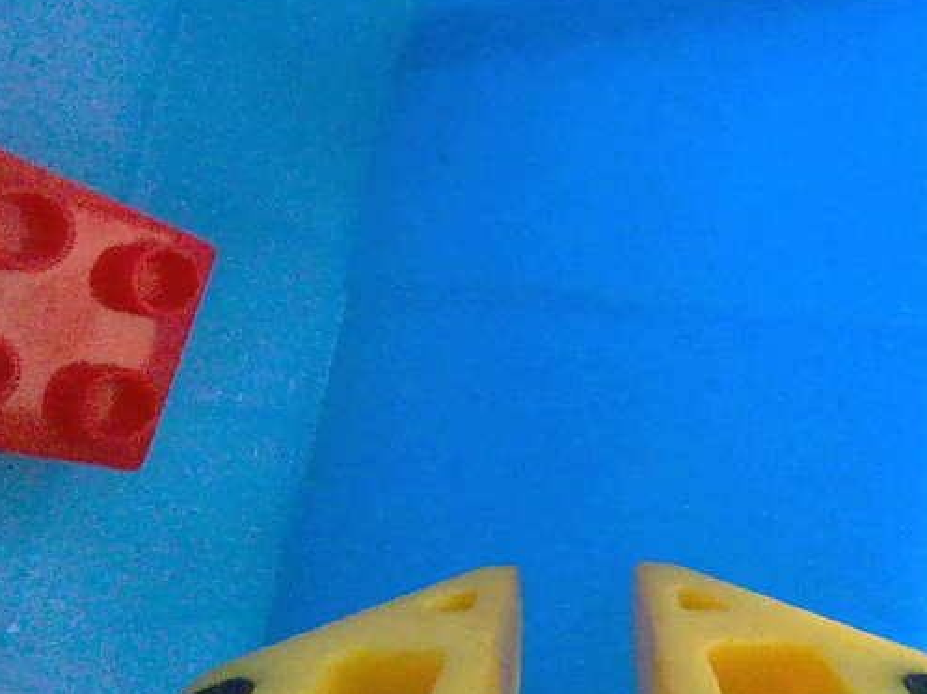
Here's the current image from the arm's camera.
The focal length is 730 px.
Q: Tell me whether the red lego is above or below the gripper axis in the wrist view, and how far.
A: Aligning the fingers with the red lego, as seen in the wrist camera, takes a vertical move of 1.5 inches up.
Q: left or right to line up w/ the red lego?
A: To reach the red lego, the hand has to go left.
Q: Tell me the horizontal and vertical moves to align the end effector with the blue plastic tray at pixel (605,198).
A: Depth aside, aligning with the blue plastic tray needs a move of 0.2 inches right and 1.3 inches up.
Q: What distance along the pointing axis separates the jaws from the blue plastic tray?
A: To be level with the blue plastic tray, the gripper must still advance 2.8 inches.
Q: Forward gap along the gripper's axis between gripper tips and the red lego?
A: The axial distance from the jaws to the red lego is 1.0 inches.
